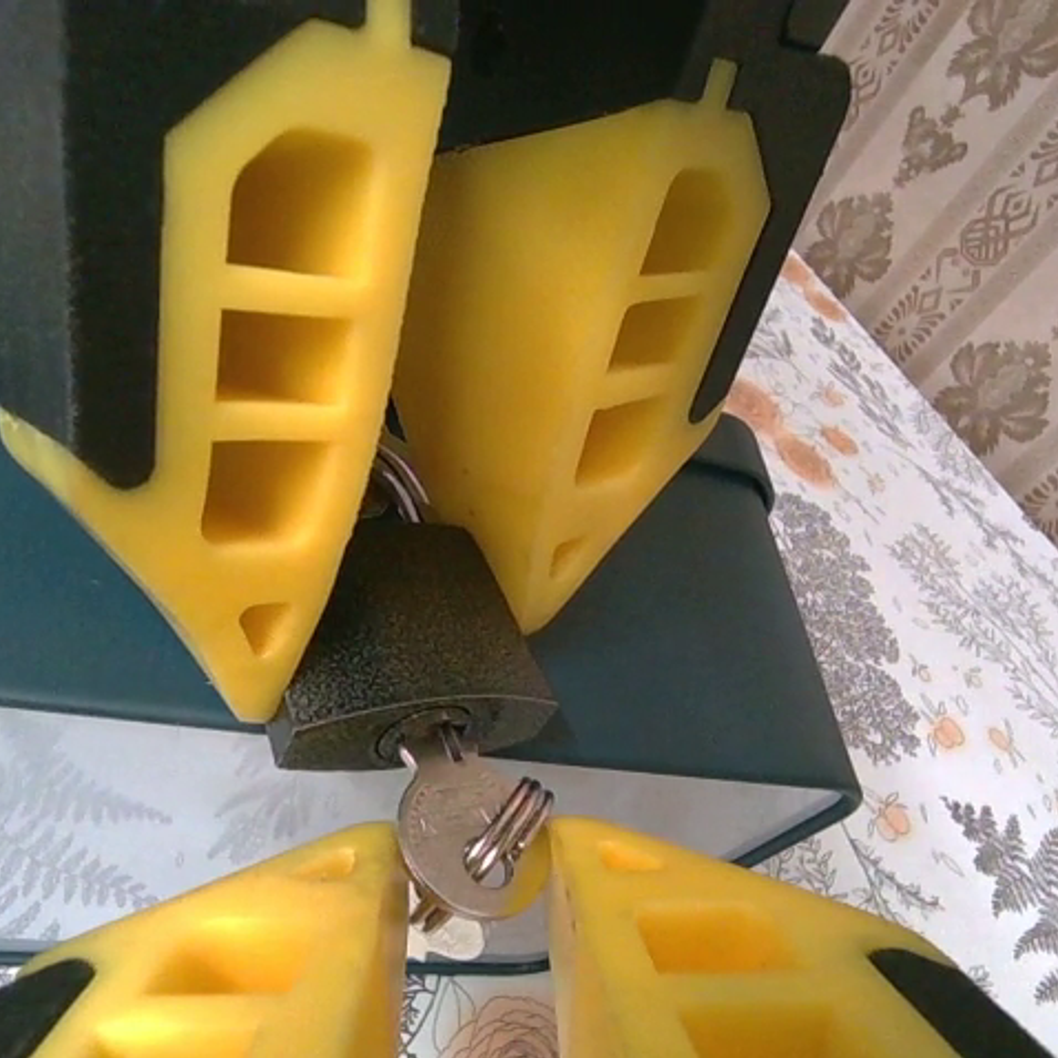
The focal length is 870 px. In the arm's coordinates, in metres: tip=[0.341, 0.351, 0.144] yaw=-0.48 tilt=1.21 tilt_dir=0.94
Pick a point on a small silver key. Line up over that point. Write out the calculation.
Small silver key: pixel (468, 824)
Spot straight below the gripper: (477, 859)
Error right in the image: about -0.004 m
Error up in the image: about -0.001 m
Image right, in the arm's axes = (cos(yaw), sin(yaw)) = (cos(-0.48), sin(-0.48)) = (0.887, -0.462)
Image up, in the arm's axes = (-sin(yaw), cos(yaw)) = (0.462, 0.887)
Move = error right * image right + error up * image up = -0.004 * (0.887, -0.462) + (-0.001) * (0.462, 0.887) = (-0.004, 0.001) m
New position = tip + move = (0.341, 0.351) + (-0.004, 0.001) = (0.337, 0.352) m
Length of the move = sqrt((-0.004)^2 + 0.001^2) = 0.004 m
Lined up before moving (within 0.02 m)? 0.004 < 0.02, so yes
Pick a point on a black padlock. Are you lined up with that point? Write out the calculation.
Black padlock: pixel (419, 636)
Spot straight below the gripper: (477, 859)
Error right in the image: about -0.011 m
Error up in the image: about 0.018 m
Image right, in the arm's axes = (cos(yaw), sin(yaw)) = (cos(-0.48), sin(-0.48)) = (0.887, -0.462)
Image up, in the arm's axes = (-sin(yaw), cos(yaw)) = (0.462, 0.887)
Move = error right * image right + error up * image up = -0.011 * (0.887, -0.462) + 0.018 * (0.462, 0.887) = (-0.001, 0.021) m
New position = tip + move = (0.341, 0.351) + (-0.001, 0.021) = (0.340, 0.372) m
Length of the move = sqrt((-0.001)^2 + 0.021^2) = 0.021 m
Lined up (within 0.02 m)? 0.021 >= 0.02, so no
